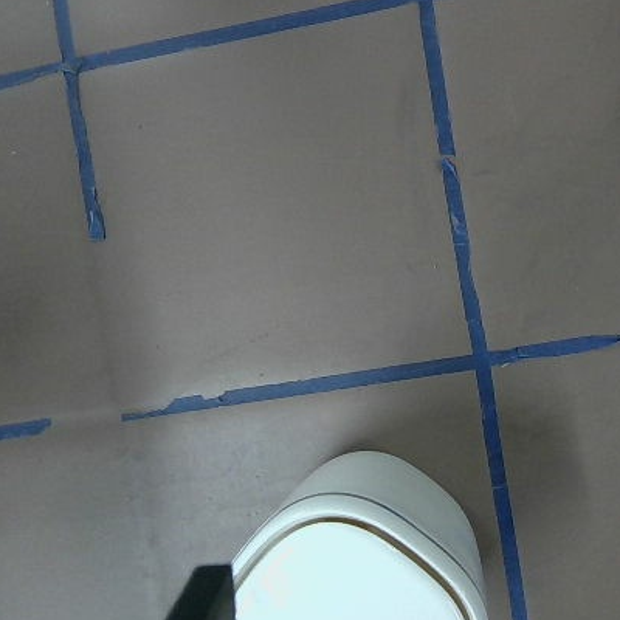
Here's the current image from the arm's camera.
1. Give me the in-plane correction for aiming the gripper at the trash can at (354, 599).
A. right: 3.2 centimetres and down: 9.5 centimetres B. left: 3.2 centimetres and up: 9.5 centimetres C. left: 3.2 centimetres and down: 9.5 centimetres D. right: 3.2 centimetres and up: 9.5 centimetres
C
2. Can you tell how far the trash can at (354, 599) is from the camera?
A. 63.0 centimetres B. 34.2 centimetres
B
